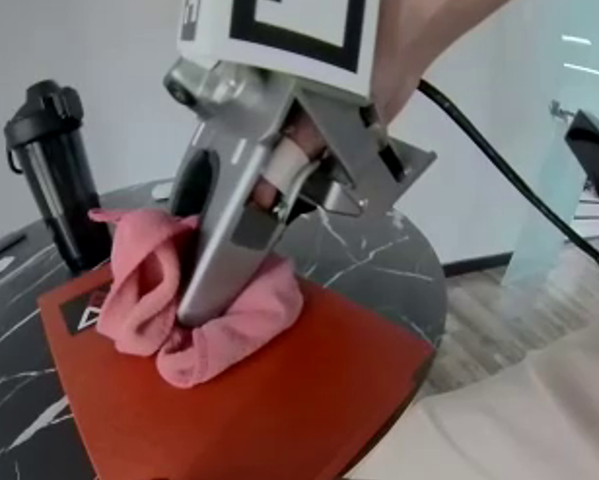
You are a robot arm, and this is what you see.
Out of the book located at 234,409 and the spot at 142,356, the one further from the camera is the spot at 142,356.
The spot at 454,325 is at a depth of 138 centimeters.
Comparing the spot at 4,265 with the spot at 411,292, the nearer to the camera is the spot at 411,292.
